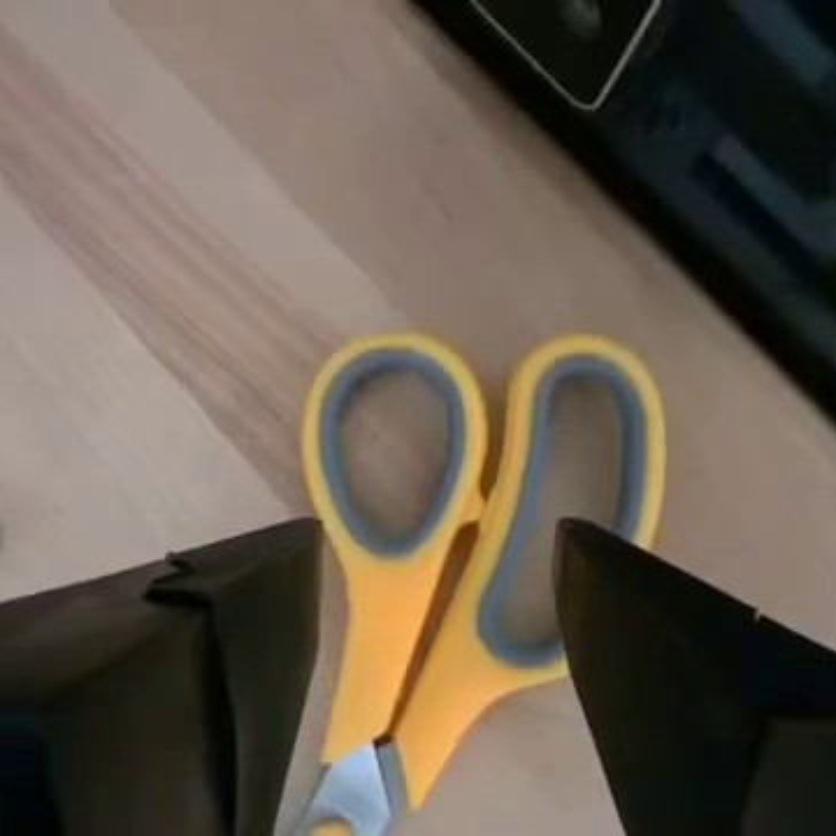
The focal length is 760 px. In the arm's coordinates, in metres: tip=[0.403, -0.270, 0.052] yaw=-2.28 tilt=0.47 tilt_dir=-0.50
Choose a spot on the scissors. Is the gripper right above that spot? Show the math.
Scissors: pixel (386, 751)
Going straight down, the gripper lands at: (449, 544)
Offset right in the image ≈ -0.014 m
Offset up in the image ≈ -0.044 m
Image right, in the arm's axes = (cos(yaw), sin(yaw)) = (cos(-2.28), sin(-2.28)) = (-0.651, -0.759)
Image up, in the arm's axes = (-sin(yaw), cos(yaw)) = (0.759, -0.651)
Move = offset right · image right + offset up · image up = -0.014 · (-0.651, -0.759) + (-0.044) · (0.759, -0.651) = (-0.024, 0.039) m
Target = tip + move = (0.403, -0.270) + (-0.024, 0.039) = (0.379, -0.231) m
Length of the move = √((-0.024)² + 0.039²) = 0.046 m
Lined up (within 0.02 m)? 0.046 ≥ 0.02, so no
